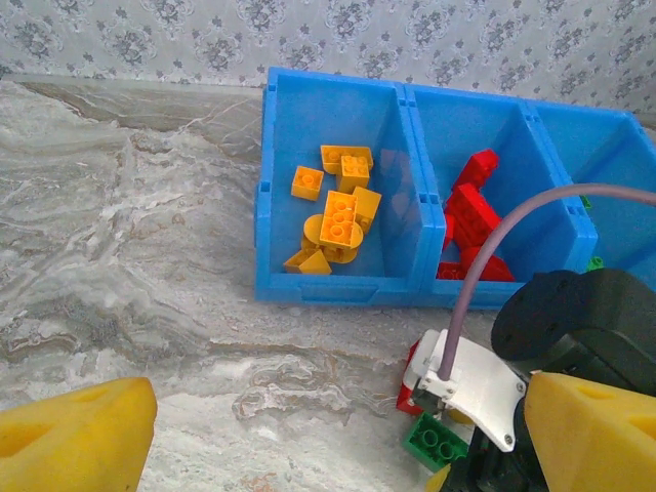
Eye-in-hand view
Input: What's the camera depth reading for the spot at (346, 264)?
Output: It's 0.444 m away.
Input: Compute the norm of the vector from the blue tray at (328, 283) to the spot at (140, 302).
Output: I get 0.183 m.
Input: If I'm looking through this camera, how far away is the spot at (566, 83)?
Output: Its depth is about 0.678 m.
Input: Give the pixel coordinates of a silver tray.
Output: The camera can't see the silver tray from here.
